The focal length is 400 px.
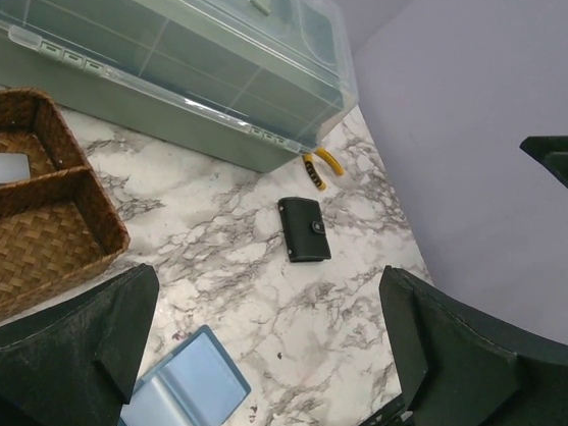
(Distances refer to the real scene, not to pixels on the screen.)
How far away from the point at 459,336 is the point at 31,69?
0.494m

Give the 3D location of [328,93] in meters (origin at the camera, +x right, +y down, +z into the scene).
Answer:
(0.056, -0.149, 0.503)

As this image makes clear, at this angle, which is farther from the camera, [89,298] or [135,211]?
[135,211]

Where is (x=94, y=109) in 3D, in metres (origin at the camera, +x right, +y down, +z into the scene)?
(-0.235, -0.128, 0.497)

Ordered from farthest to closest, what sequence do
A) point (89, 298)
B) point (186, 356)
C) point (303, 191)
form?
point (303, 191)
point (186, 356)
point (89, 298)

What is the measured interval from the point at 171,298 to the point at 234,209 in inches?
6.68

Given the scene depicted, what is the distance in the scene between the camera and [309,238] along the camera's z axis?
636mm

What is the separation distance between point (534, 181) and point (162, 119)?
2.137 feet

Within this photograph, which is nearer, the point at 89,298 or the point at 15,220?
the point at 89,298

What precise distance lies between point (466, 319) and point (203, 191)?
51.4 cm

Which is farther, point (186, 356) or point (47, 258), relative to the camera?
point (186, 356)

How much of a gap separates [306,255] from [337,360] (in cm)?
16.8

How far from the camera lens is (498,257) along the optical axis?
77.9 cm

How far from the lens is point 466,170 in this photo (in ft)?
2.661

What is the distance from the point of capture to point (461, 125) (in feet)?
2.663

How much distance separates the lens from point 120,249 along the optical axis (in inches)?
15.41

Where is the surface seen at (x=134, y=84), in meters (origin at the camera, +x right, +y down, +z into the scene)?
(-0.163, -0.140, 0.437)

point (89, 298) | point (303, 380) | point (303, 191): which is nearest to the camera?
point (89, 298)

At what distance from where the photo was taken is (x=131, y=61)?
0.429m

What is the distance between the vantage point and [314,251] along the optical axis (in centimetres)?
63.2

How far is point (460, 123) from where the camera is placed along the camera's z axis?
2.668 ft

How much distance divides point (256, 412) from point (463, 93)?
70.3 centimetres

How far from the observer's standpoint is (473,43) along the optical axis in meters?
0.782
